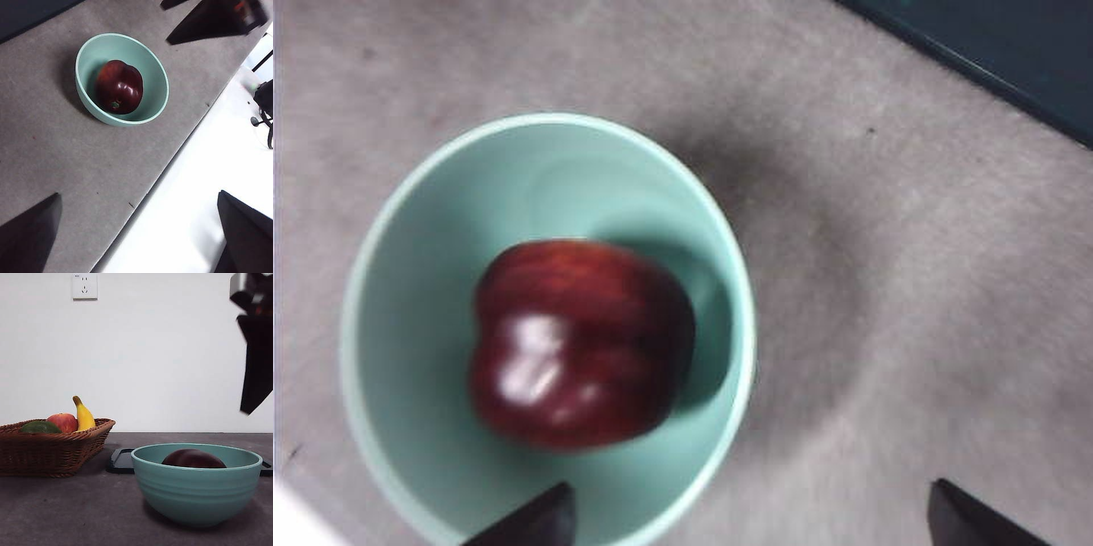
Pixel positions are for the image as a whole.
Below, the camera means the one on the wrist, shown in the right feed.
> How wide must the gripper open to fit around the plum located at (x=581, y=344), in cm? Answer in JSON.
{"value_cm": 5.9}
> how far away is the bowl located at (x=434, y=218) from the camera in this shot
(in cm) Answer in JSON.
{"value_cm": 19.6}
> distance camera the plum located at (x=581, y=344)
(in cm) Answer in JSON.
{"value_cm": 17.2}
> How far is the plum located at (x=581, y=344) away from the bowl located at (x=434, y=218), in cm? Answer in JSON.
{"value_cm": 6.7}
